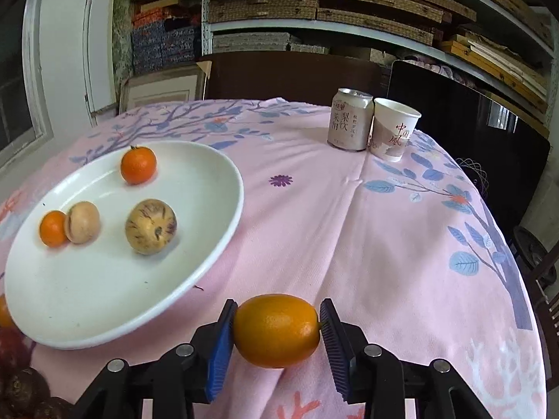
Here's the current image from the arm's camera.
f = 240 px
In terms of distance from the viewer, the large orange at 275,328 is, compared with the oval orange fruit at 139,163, closer.
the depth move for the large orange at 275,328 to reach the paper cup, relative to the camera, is farther
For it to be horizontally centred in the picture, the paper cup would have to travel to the left.
